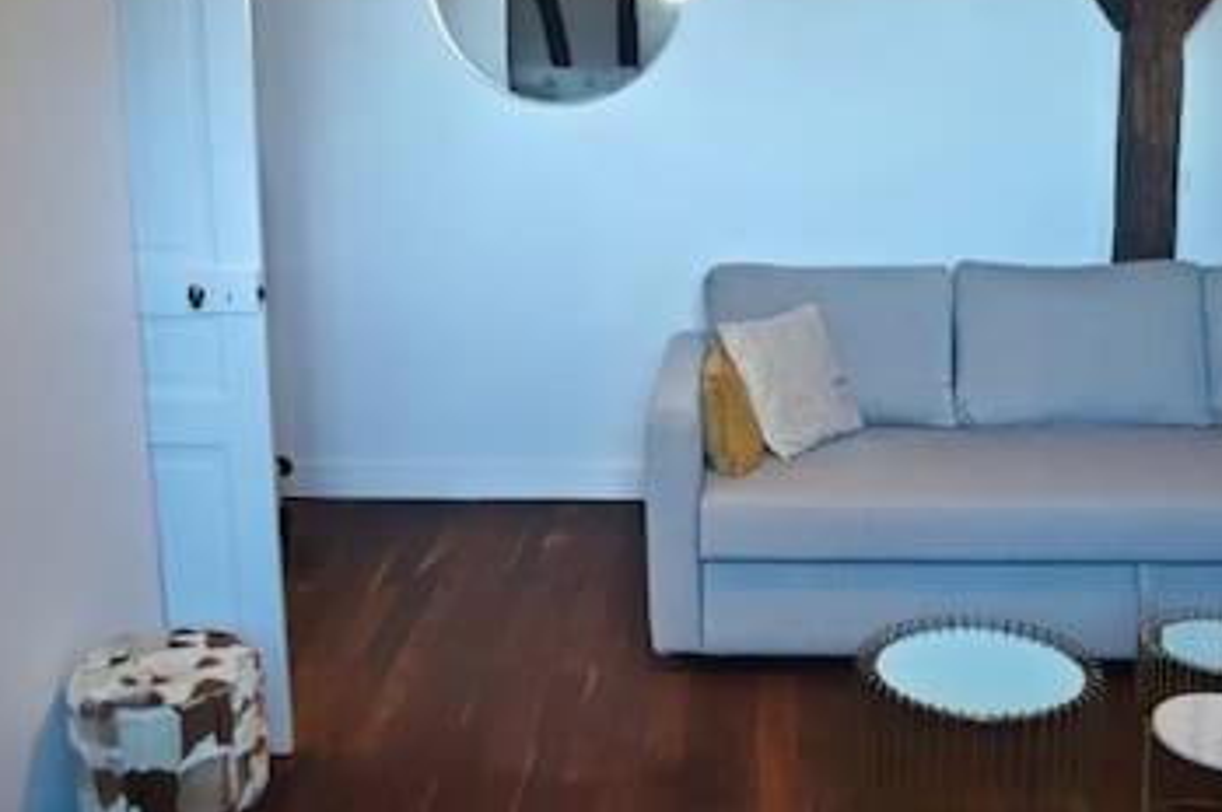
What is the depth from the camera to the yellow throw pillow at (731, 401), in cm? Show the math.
Opposite edges: (707, 343), (751, 474)
Physical size parallel to the image plane ≈ 33.6 cm
Apparent size = √((751 − 707)² + (474 − 343)²) = 138 px
Focal length ≈ 1380 px
Depth = focal length × physical size / apparent size = 1380 × 33.6 / 138 = 336.0 cm
